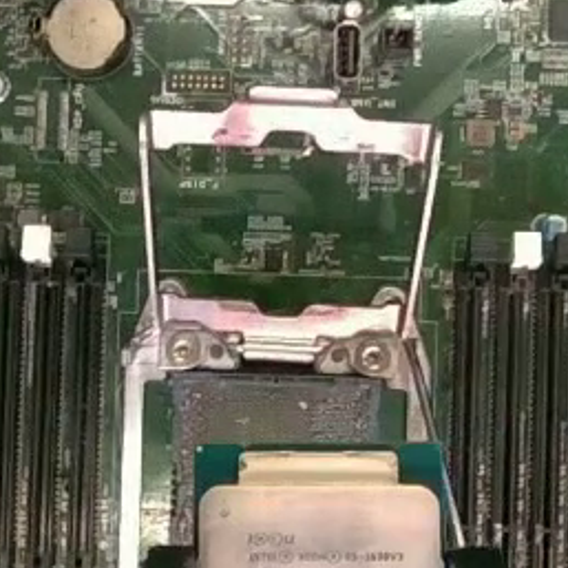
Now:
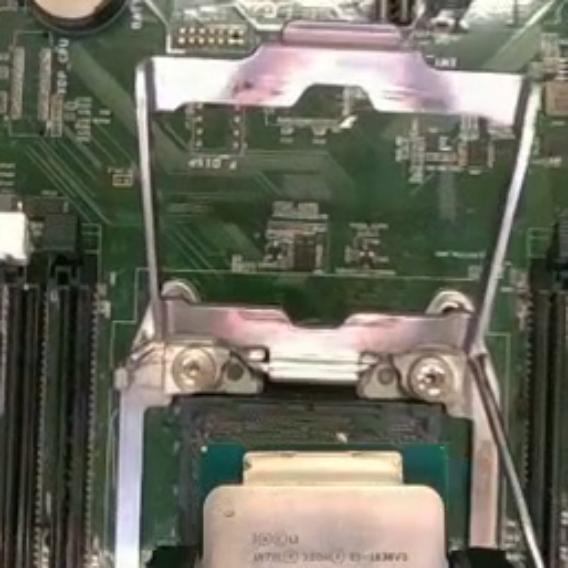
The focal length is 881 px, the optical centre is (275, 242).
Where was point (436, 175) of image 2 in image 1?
[379, 194]
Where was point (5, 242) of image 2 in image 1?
[34, 248]
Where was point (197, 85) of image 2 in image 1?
[185, 131]
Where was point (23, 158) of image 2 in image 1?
[46, 180]
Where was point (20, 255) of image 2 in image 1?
[46, 259]
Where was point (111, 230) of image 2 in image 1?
[118, 239]
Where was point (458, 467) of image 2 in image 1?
[396, 429]
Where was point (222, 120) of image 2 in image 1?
[206, 152]
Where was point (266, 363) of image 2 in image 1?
[241, 345]
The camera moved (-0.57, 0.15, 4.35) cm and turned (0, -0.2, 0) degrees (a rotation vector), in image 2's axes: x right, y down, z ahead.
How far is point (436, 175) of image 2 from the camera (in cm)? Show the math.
In image 1: (379, 194)
Lens distortion: small
With the camera's turn undone = (379, 194) rotated by (0, 0.2, 0) degrees = (382, 194)
Disparity in x = 382 − 436 = -54 px
Pixels from centre = 382 − 275 = 107 px
Depth = (focal length × move right − pixels from centre × move ahead) ÷ disparity = (881 × (-0.57) − 107 × 4.35) ÷ (-54) = (-502.17 − 465.45) ÷ (-54) = -967.62 ÷ (-54) = 17.9 cm
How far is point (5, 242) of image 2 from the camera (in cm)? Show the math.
In image 1: (34, 248)
Lens distortion: small
With the camera's turn undone = (34, 248) rotated by (0, 0.2, 0) degrees = (37, 248)
Disparity in x = 37 − 5 = 32 px
Pixels from centre = 37 − 275 = -238 px
Depth = (focal length × move right − pixels from centre × move ahead) ÷ disparity = (881 × (-0.57) − (-238) × 4.35) ÷ 32 = (-502.17 − (-1035.3)) ÷ 32 = 533.13 ÷ 32 = 16.7 cm
